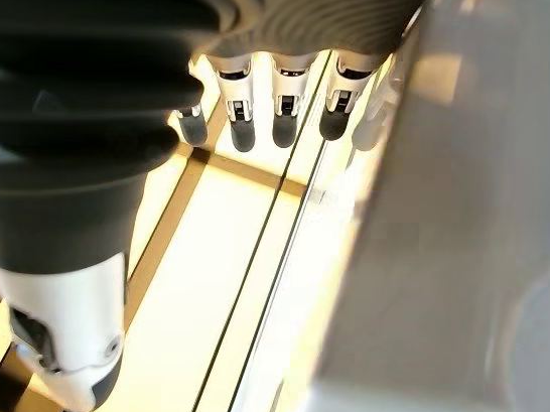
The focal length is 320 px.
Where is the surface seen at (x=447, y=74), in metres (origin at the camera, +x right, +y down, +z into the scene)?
(0.044, -0.034, 0.088)

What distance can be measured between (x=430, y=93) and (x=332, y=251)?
1.95 inches

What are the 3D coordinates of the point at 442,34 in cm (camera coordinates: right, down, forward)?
(4.4, -4.5, 9.1)

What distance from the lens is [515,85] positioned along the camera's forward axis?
0.285ft

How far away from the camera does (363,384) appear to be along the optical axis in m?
0.073

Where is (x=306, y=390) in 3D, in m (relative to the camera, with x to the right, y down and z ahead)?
(0.007, 0.044, 0.074)

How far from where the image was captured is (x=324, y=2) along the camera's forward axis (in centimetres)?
7.4

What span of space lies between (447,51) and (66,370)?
4.93 inches

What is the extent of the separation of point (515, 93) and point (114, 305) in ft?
0.367

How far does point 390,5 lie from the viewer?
78mm

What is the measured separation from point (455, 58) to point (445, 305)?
0.062m

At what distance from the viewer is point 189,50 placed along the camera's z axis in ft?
0.191

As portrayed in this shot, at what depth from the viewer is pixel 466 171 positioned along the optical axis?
0.082 m

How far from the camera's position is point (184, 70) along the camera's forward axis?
6.1cm

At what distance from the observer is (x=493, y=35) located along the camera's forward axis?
0.297 ft

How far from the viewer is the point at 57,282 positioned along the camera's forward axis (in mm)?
61

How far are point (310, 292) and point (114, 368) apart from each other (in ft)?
0.221

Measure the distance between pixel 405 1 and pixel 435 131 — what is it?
31 mm
